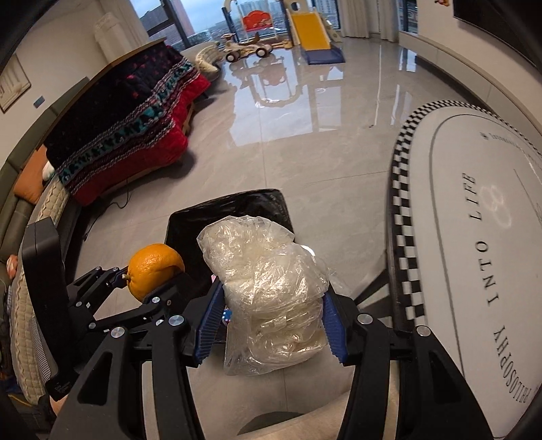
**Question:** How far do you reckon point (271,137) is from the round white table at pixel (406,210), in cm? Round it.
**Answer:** 86 cm

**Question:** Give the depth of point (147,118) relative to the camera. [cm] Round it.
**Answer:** 66 cm

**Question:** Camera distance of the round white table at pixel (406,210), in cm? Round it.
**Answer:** 19 cm

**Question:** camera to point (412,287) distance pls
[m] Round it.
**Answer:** 0.16 m

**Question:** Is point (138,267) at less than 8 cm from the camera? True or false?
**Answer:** false

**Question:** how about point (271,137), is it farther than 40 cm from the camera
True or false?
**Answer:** true

